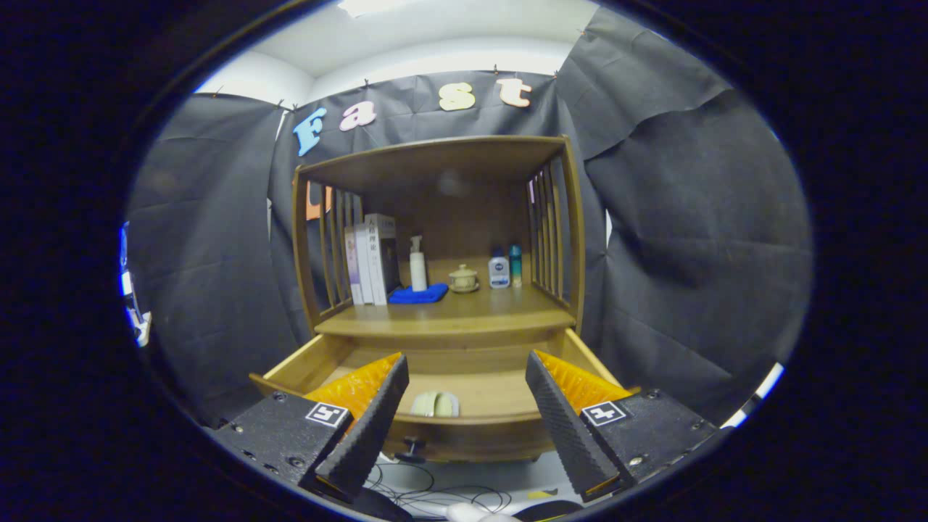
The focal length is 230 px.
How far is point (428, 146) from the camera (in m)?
0.358
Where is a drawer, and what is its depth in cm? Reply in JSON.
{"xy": [472, 367], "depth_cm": 43.0}
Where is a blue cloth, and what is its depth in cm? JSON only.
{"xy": [404, 296], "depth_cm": 60.0}
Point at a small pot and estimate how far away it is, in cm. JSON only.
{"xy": [465, 283], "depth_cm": 66.0}
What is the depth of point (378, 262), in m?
0.573
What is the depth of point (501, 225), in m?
0.712
